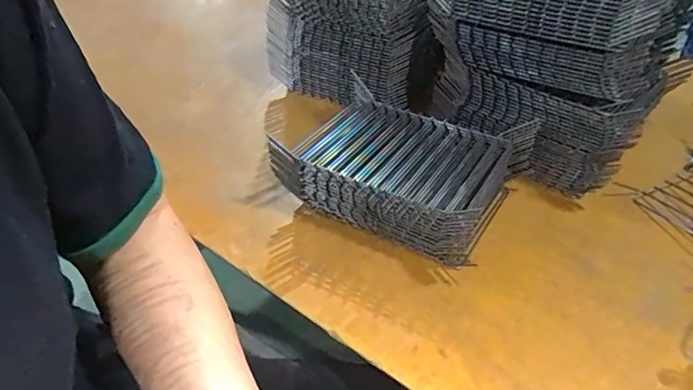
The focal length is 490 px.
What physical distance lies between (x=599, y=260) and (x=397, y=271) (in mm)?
266

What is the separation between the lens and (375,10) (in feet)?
2.733

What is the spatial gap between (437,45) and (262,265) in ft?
1.398

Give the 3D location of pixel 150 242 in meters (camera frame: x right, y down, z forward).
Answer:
(-0.123, 0.030, 0.316)

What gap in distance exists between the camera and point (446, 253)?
58.2 centimetres

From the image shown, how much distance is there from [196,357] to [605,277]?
1.727 ft

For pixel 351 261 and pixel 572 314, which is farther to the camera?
pixel 351 261

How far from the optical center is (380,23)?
837mm

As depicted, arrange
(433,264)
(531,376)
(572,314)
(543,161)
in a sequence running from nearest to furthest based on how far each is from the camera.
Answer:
(531,376) < (572,314) < (433,264) < (543,161)

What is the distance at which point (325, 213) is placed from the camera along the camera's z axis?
2.241 ft

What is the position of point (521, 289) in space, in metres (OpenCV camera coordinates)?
(0.213, 0.115, 0.582)

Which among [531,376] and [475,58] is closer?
[531,376]

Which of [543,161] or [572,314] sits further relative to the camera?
[543,161]

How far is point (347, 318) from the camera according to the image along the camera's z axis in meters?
0.558

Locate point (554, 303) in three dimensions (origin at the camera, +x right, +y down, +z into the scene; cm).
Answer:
(24.4, 12.8, 56.1)

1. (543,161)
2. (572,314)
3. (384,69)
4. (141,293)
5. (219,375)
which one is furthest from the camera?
(384,69)

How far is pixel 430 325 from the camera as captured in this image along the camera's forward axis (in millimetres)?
541

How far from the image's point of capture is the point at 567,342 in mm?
519

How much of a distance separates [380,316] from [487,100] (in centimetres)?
38.5

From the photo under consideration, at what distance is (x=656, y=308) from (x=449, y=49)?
0.453 meters

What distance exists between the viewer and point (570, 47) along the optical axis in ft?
2.090

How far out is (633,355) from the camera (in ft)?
1.664

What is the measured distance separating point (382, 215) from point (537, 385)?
263 mm
